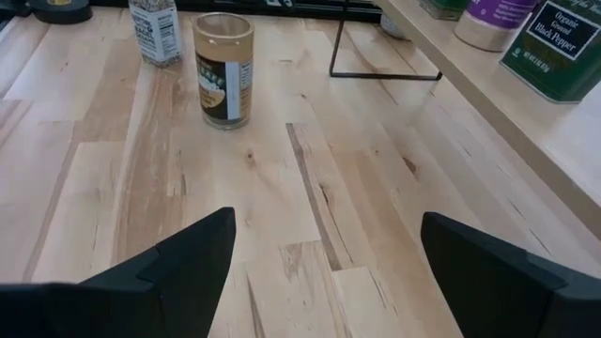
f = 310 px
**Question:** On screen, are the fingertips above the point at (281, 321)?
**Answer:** Yes.

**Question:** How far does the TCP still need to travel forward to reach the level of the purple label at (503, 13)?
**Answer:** 0.165 m more.

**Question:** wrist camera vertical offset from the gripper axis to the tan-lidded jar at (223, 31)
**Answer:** Roughly 0.080 m up.

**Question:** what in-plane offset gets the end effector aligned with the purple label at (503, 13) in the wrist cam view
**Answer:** Roughly 0.145 m to the right and 0.087 m up.

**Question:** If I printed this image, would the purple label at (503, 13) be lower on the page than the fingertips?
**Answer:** No.

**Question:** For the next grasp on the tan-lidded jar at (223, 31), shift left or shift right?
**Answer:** Left, judging by the image.

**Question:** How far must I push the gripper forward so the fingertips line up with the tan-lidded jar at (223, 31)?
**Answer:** 0.241 m more.

